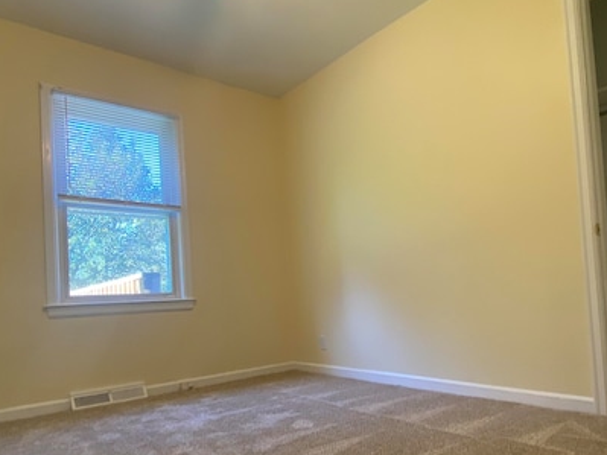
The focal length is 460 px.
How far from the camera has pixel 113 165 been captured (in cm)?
369

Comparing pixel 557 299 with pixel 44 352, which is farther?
pixel 44 352

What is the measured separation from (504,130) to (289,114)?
2309mm

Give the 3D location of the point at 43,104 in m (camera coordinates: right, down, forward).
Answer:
(-1.79, -0.83, 3.44)

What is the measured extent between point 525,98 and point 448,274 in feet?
3.71

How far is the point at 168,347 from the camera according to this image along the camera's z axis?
12.0ft

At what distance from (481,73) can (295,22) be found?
138 cm

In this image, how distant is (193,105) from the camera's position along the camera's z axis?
4.15 m

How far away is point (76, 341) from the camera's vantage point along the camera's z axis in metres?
3.28

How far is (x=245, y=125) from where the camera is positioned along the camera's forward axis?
445 centimetres

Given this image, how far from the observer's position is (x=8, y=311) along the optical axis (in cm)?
310

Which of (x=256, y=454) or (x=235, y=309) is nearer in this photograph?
(x=256, y=454)

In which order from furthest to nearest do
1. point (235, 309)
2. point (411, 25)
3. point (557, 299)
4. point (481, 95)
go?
point (235, 309) → point (411, 25) → point (481, 95) → point (557, 299)

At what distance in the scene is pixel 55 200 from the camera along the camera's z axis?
3381 millimetres

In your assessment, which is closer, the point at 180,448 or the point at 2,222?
the point at 180,448

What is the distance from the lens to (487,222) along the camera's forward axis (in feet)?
9.03

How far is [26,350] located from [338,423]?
2.15 meters

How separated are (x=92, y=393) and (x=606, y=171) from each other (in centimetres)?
388

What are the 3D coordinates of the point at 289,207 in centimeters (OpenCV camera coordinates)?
(-12, -17, 449)

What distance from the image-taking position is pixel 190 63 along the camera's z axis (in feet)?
13.1

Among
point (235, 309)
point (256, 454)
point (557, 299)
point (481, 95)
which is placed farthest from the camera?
point (235, 309)

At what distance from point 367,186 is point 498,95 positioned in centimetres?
118

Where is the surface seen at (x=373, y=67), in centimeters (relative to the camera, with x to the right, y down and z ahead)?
(55, -121, 366)
